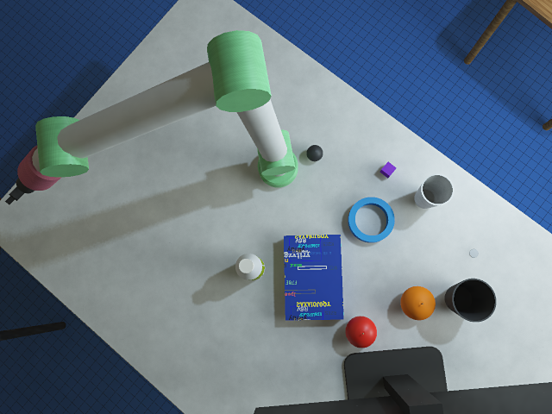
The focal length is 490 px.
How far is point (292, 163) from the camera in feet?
3.341

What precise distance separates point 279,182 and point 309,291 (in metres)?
0.260

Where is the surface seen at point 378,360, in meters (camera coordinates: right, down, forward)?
(0.229, 0.342, 1.086)

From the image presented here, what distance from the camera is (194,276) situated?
1148 millimetres

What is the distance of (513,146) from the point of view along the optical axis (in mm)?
1797

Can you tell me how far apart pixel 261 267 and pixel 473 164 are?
1104 mm

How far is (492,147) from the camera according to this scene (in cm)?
180.0

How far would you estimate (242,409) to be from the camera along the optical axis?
3.591 ft

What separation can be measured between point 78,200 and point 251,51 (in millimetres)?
760

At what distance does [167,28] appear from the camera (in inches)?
49.33

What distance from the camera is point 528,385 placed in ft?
3.216

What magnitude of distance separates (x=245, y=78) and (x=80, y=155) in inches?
12.89

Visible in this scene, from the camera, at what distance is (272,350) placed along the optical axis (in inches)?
43.75

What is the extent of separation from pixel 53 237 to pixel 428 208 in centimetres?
89.9

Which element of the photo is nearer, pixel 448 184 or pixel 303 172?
pixel 448 184

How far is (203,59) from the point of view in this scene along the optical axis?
1234 mm

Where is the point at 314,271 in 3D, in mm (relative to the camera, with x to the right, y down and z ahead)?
(87, 146, 1100)

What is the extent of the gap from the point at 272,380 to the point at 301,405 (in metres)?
0.122

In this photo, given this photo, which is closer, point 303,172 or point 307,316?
point 307,316

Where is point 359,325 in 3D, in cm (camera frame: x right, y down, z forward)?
(18.0, 25.7, 105.2)
